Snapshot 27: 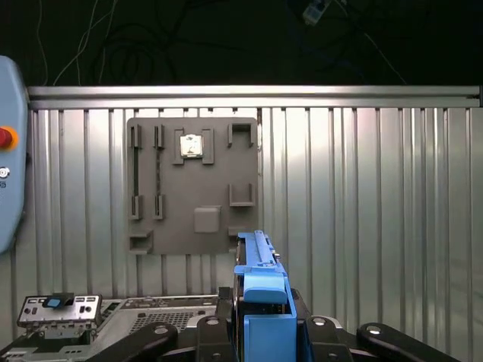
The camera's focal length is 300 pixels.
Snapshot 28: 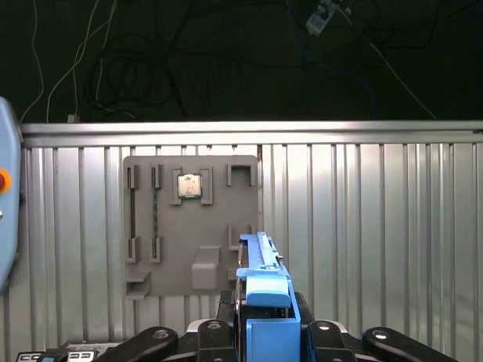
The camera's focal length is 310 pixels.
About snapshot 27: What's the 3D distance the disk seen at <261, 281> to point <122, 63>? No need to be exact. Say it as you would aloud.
one hundred forty-one centimetres
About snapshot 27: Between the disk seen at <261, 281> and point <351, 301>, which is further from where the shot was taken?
point <351, 301>
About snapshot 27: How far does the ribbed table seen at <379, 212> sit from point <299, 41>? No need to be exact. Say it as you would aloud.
one hundred nine centimetres
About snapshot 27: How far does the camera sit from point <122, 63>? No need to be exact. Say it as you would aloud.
one hundred thirty-one centimetres
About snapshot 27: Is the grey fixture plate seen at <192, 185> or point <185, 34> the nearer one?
the grey fixture plate seen at <192, 185>
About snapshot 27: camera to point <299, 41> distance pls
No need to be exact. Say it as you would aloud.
one hundred thirty-five centimetres
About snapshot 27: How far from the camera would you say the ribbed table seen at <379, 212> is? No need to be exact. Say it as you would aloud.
fifty-one centimetres
